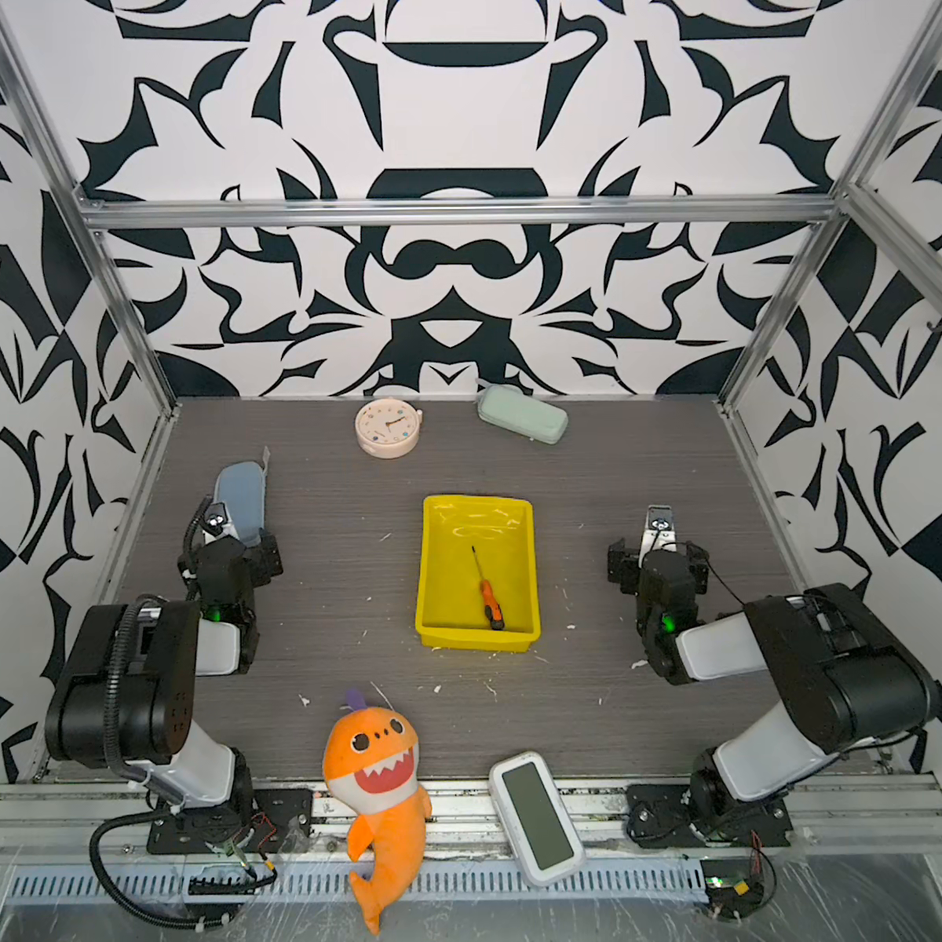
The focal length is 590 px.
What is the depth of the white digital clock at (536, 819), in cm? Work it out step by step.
Opposite edges: (506, 830), (566, 808)
Actual size ~ 7.8 cm
Size in the image = sqrt((566 - 506)**2 + (830 - 808)**2) = 64 px
Distance = focal length * actual size / size in the image = 590 * 7.8 / 64 = 71.9 cm
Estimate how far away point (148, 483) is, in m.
1.154
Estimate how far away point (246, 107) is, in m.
0.849
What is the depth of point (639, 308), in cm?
112.5
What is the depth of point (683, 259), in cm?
104.1
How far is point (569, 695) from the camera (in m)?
0.860
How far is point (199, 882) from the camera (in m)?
0.738
